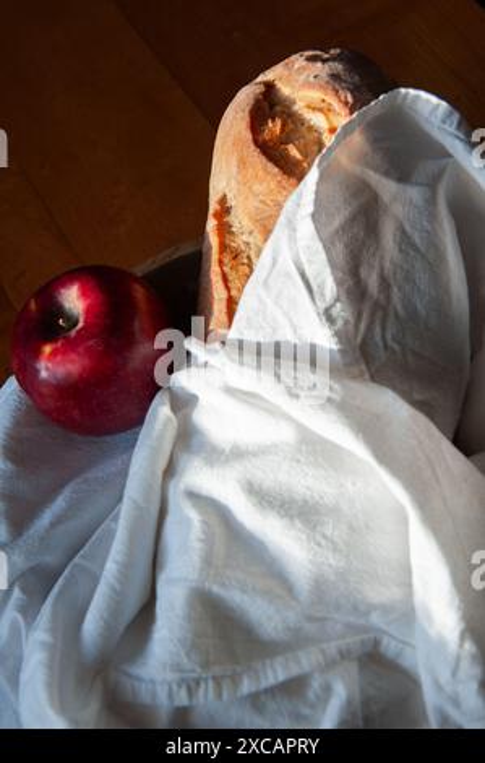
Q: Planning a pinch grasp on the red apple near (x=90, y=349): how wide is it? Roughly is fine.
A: 0.08 metres
